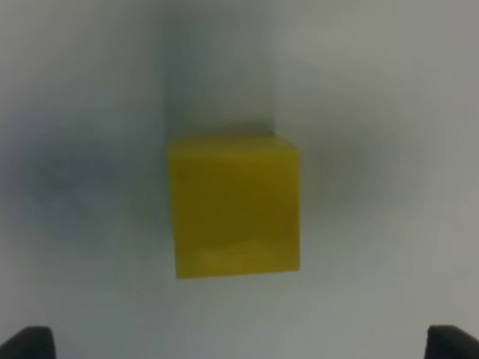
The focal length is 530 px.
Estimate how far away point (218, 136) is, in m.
0.20
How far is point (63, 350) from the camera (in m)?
0.21
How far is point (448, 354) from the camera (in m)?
0.11
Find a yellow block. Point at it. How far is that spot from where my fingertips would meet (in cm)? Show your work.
Where the fingertips would meet: at (247, 343), depth ≈ 12.4 cm
Yellow block: at (234, 186), depth ≈ 16.4 cm
Forward = object depth - fingertip depth = 16.4 - 12.4 = 4.0 cm
Right of the fingertips ≈ -0.3 cm
Down from the fingertips ≈ -3.9 cm
Straight-line distance = sqrt(forward^2 + right^2 + down^2) = sqrt(4.0^2 + (-0.3)^2 + (-3.9)^2) = 5.6 cm
